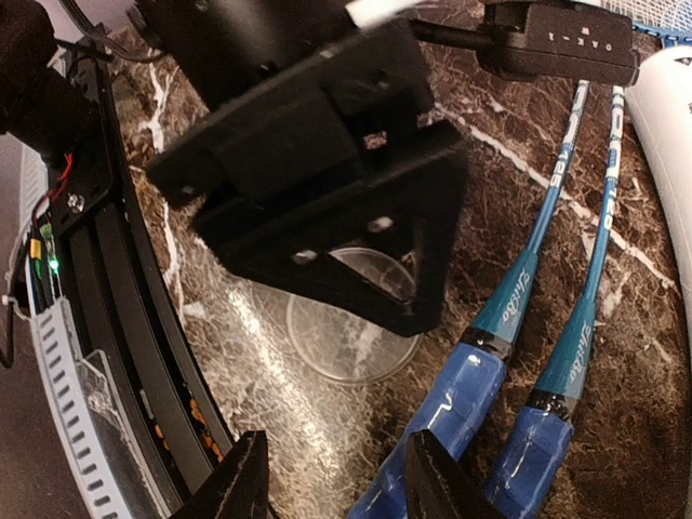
Prompt: How far away from the viewer does the surface at (639,205) sit? Give it in meters.
Response: 0.156

Prompt: what's the real distance the surface at (613,234) to the surface at (424,415)
Give it in meters.
Response: 0.135

Prompt: How far is the surface at (104,480) from me, looking through this camera? Give it in meters.
Response: 0.166

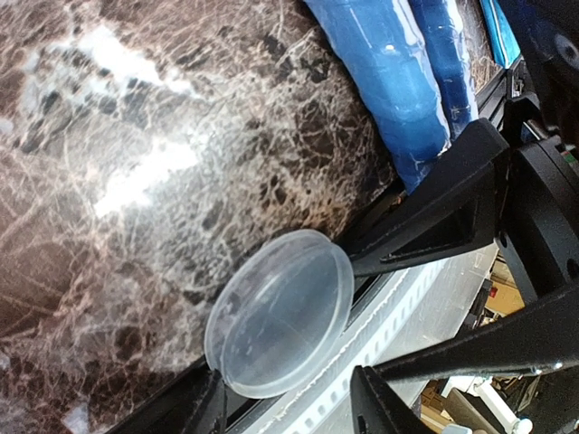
Prompt: How far away from the viewer does the surface at (293,333) sit? Give it in meters.
Response: 0.108

Prompt: what's the real distance the surface at (283,233) to the surface at (273,378)
Give it in meters.
Response: 0.055

Prompt: How far is the surface at (102,334) from me, looking through this camera? Give it in meters.
Response: 0.063

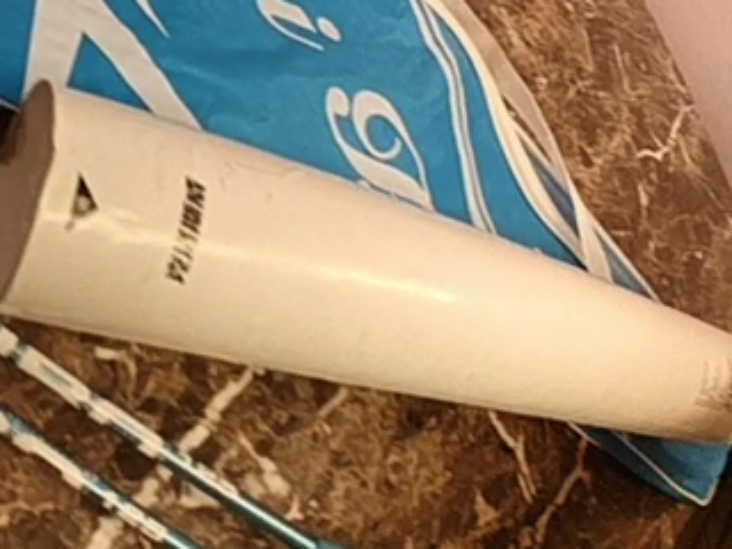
Prompt: How far away from the viewer does the surface at (74,472) sit? Give it in meters.
Response: 0.200

Prompt: what's the real distance the surface at (479,335) to the surface at (396,319)
Give it in meters.
Response: 0.038

Prompt: How far is the surface at (396,319) from me, looking through this camera? Give it in meters.
Response: 0.239

